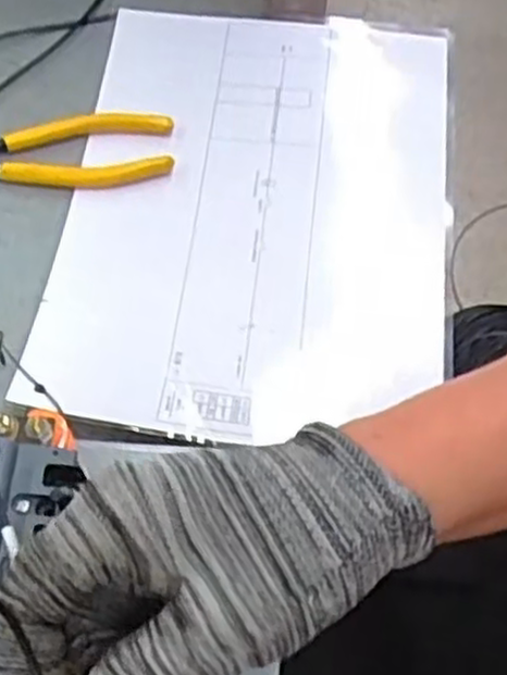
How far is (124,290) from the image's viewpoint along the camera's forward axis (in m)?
0.438

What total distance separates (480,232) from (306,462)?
1.051 m

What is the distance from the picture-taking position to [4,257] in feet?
1.482

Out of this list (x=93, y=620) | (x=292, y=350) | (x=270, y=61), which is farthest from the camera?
(x=270, y=61)

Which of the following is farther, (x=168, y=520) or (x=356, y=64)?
(x=356, y=64)

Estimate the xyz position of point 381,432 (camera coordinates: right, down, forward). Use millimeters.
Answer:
(39, 30, 261)

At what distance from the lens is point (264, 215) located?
0.469 meters

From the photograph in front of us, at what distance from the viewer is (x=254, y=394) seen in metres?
0.407

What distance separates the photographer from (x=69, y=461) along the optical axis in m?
0.327

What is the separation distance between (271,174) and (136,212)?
0.081m

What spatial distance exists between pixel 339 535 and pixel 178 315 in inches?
8.65

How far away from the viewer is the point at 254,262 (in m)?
0.454

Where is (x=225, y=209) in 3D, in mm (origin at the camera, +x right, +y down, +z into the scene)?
(-17, -72, 470)

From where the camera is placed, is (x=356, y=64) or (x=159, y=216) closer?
(x=159, y=216)

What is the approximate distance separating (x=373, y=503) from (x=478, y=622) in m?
0.252

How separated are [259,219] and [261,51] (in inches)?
4.95

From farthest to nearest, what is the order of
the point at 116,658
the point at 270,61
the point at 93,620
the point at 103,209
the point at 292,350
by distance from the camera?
1. the point at 270,61
2. the point at 103,209
3. the point at 292,350
4. the point at 93,620
5. the point at 116,658

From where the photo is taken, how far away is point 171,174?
1.567 feet

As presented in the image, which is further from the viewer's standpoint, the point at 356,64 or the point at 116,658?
the point at 356,64

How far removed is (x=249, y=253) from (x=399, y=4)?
1.130 metres

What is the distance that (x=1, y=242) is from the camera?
455 millimetres

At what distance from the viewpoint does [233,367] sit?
1.373 feet

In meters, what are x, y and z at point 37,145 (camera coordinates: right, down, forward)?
(-0.128, -0.114, 0.482)
